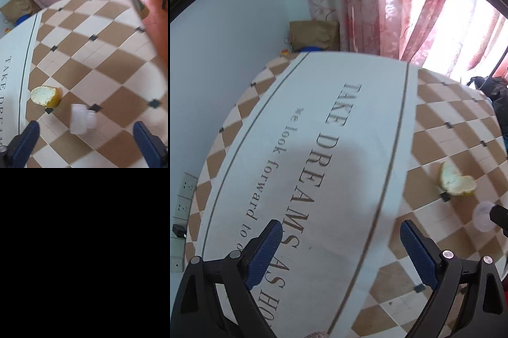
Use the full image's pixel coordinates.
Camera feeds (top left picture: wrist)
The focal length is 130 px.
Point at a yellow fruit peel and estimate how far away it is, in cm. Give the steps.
Pixel: (45, 96)
Edge pixels: (44, 107), (47, 86)
Apparent span = sqrt((47 - 44)^2 + (107 - 86)^2) = 21 px
True span ≈ 3.4 cm
Depth = focal length * true span / apparent span = 130 * 3.4 / 21 = 21.0 cm
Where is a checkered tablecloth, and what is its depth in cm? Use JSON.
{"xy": [108, 62], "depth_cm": 18.9}
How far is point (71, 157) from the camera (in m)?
0.175
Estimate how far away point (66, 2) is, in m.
0.269
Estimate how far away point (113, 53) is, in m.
0.189
